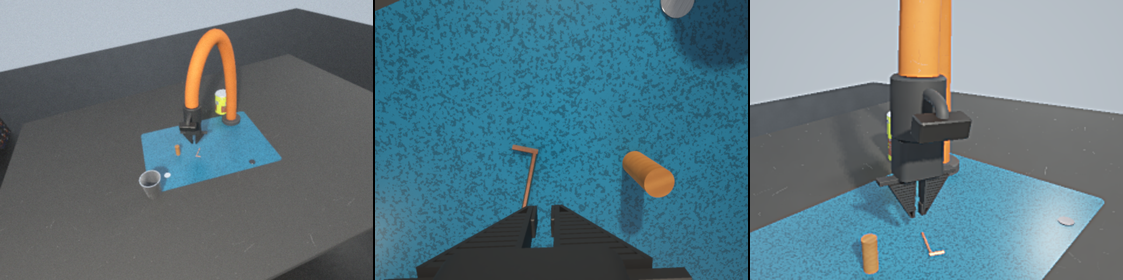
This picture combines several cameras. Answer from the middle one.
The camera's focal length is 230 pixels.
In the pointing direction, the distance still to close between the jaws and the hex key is 4.6 cm.
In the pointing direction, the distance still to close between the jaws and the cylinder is 0.7 cm.
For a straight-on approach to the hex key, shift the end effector 1.3 cm to the left and 1.1 cm up.
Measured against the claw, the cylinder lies right.
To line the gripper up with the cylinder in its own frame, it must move 2.2 cm up.
